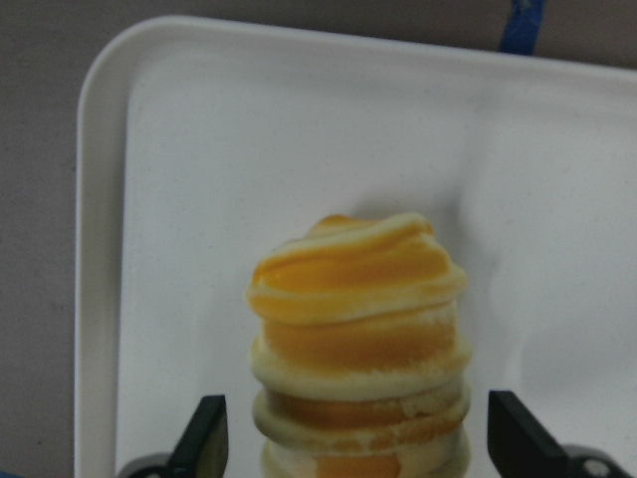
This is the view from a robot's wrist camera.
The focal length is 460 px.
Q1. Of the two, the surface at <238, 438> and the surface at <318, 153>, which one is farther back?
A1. That's the surface at <238, 438>.

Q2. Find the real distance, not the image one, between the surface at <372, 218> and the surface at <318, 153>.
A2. roughly 0.028 metres

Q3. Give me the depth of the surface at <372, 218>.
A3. The camera is 0.153 metres from the surface at <372, 218>.

